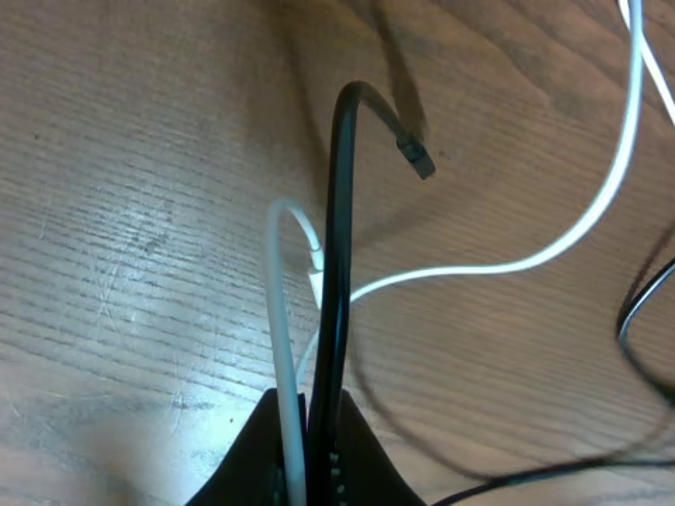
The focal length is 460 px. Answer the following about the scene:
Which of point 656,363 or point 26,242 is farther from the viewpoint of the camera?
point 656,363

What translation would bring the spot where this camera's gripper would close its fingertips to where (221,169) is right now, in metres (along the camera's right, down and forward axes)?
(-0.041, -0.068, 0.091)

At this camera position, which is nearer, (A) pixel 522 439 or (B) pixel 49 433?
(B) pixel 49 433

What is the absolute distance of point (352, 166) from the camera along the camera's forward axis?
0.634ft

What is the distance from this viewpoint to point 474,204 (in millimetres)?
213

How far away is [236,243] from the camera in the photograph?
19.7cm

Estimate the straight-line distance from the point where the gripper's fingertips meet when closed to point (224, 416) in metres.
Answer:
0.146

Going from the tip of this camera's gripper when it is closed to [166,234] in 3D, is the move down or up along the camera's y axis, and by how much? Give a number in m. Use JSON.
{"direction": "up", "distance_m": 0.042}

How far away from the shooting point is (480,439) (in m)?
0.261

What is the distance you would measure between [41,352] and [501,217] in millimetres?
219

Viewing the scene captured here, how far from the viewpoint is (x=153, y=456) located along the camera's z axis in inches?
8.80

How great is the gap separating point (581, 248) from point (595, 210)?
0.019 metres

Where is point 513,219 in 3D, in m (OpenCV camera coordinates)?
(0.082, -0.016, 0.220)

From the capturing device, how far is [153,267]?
193mm

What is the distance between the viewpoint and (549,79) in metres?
0.201

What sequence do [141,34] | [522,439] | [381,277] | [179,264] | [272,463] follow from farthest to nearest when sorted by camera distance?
[522,439] → [381,277] → [179,264] → [141,34] → [272,463]

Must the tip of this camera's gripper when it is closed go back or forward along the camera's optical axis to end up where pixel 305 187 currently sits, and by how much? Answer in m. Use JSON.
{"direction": "forward", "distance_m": 0.100}

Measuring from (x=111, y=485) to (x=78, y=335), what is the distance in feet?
0.287

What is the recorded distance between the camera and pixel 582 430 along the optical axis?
0.274 m

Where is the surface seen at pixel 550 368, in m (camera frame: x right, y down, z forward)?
(0.115, 0.063, 0.254)

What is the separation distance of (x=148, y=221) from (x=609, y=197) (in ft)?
0.700

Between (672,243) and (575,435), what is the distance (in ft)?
0.393

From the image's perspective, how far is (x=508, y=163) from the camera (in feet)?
0.689

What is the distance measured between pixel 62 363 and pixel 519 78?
0.237 m

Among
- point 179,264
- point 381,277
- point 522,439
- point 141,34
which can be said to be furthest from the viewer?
point 522,439

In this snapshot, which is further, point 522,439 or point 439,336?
point 522,439

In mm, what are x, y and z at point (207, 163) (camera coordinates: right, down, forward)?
(-53, -37, 184)
